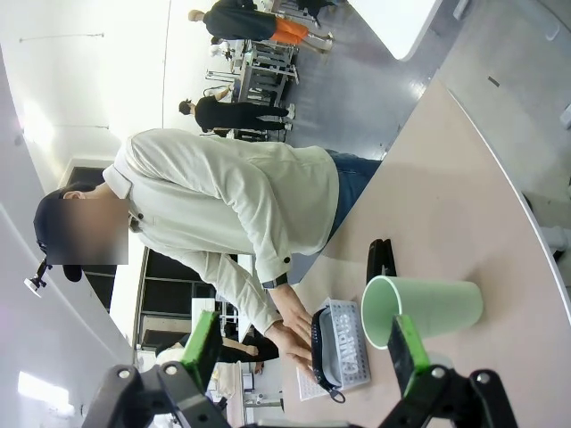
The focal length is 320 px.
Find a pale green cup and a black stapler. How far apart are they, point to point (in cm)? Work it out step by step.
Pale green cup: at (419, 310), depth ≈ 32.8 cm
Black stapler: at (381, 259), depth ≈ 59.0 cm
Difference in the image plane ≈ 4.3 cm
Depth difference = 59.0 − 32.8 = 26.2 cm
Total distance = √(difference in the image plane² + depth difference²) = √(4.3² + 26.2²) = 26.6 cm
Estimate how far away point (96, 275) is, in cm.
517.2
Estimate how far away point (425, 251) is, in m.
0.51
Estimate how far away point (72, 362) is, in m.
2.58
